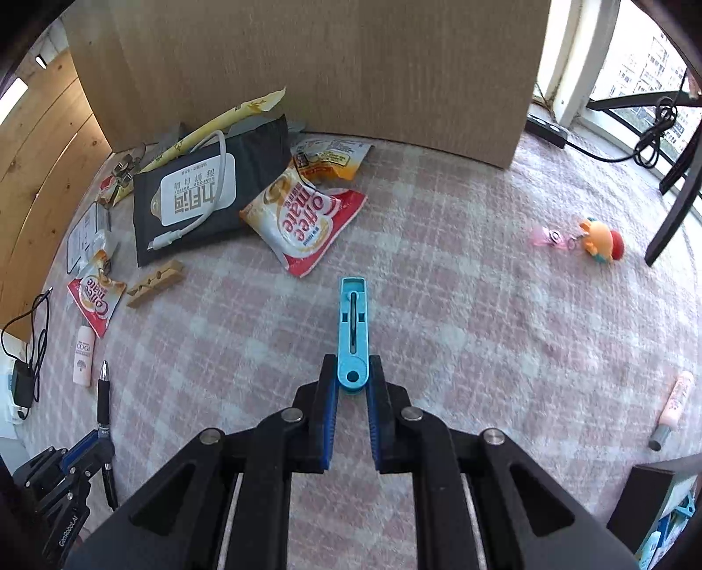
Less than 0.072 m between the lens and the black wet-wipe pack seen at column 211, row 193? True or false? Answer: False.
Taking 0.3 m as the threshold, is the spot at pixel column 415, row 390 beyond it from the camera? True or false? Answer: False.
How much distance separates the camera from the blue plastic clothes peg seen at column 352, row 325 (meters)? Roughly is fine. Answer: ~0.12 m.
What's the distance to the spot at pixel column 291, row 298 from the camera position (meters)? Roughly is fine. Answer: ~0.15 m.
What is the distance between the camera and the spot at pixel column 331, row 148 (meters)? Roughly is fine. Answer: ~0.16 m.
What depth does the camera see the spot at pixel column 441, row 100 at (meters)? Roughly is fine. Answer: ~0.13 m.
